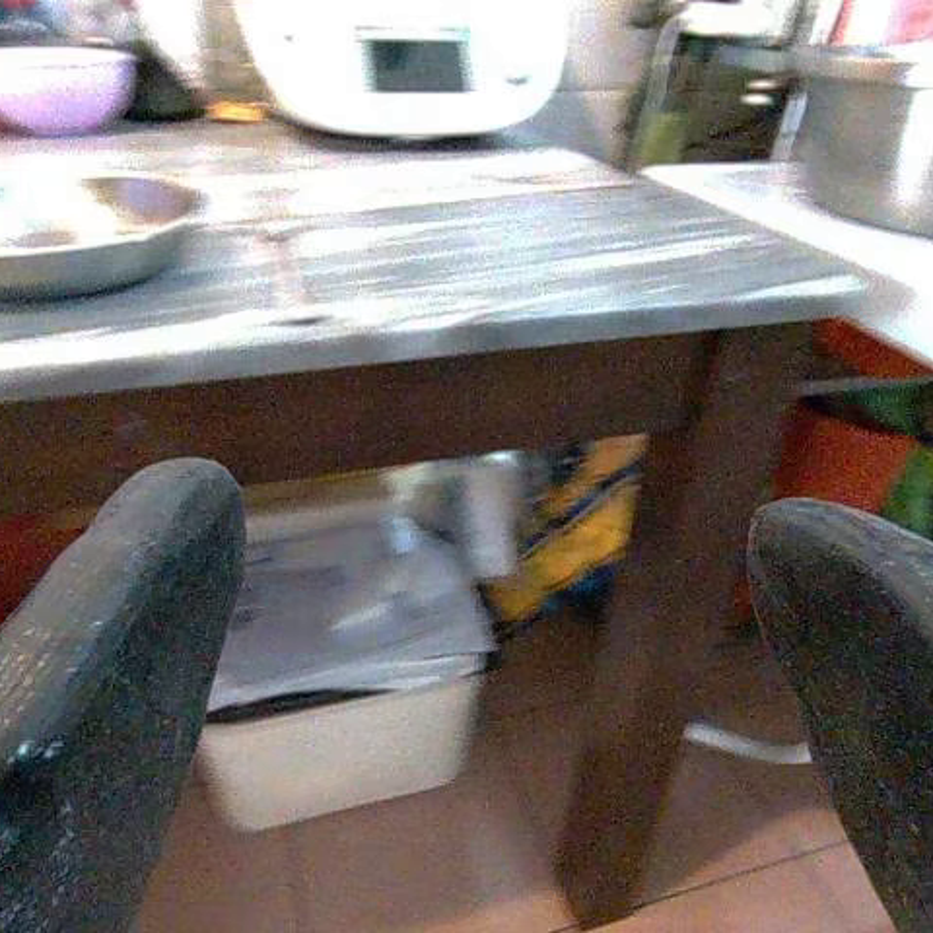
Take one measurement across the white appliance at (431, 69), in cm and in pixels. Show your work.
Physical size ≈ 27.3 cm
Opposite edges: (257, 69), (560, 69)
Size in pixels = 560 − 257 = 303 px
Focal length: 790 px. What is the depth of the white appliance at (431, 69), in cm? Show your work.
Distance = focal length × physical size ÷ size in pixels = 790 × 27.3 ÷ 303 = 71.2 cm
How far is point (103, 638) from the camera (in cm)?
6.4
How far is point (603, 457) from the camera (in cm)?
83.7
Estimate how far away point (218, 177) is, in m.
0.599
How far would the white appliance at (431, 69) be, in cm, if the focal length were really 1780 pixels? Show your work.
Distance = focal length × physical size ÷ size in pixels = 1780 × 27.3 ÷ 303 = 160.4 cm
